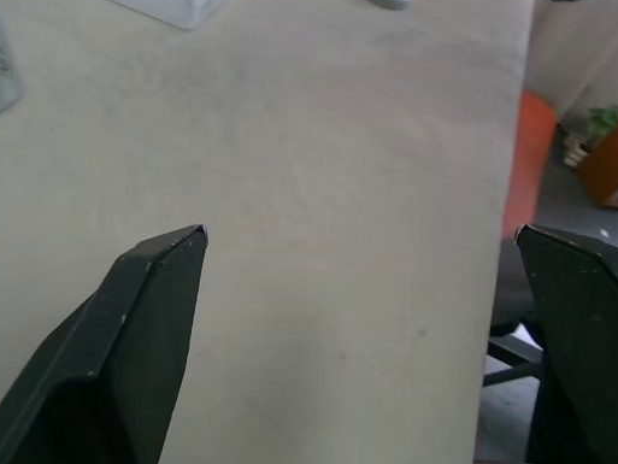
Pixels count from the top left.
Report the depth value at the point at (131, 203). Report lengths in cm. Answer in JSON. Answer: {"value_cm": 20.0}
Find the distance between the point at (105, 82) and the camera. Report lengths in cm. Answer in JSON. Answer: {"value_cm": 24.3}
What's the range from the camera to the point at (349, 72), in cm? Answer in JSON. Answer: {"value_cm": 31.7}
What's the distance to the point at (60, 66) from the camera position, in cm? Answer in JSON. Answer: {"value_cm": 24.1}
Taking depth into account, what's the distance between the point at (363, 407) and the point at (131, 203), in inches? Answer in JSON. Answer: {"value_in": 4.9}
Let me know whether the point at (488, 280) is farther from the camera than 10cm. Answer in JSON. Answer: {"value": true}
